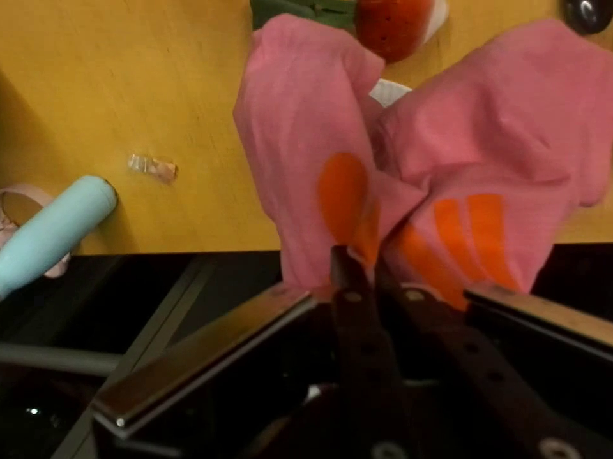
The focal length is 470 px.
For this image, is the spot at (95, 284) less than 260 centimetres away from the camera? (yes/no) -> yes
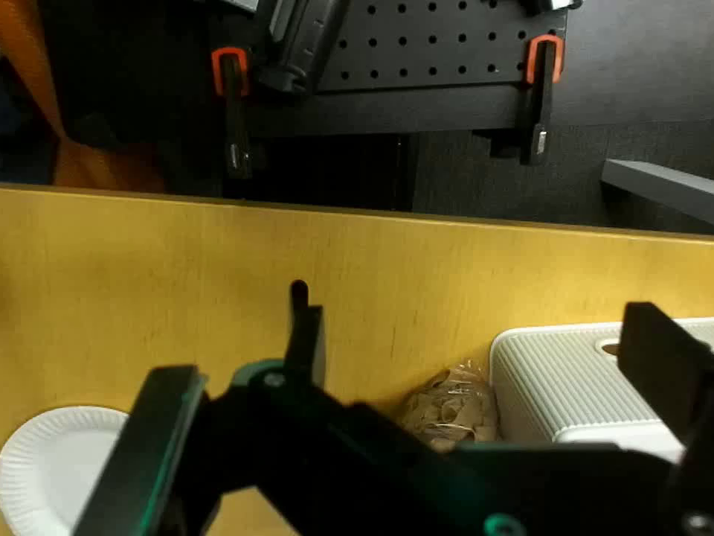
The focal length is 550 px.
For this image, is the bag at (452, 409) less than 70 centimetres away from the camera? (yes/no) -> yes
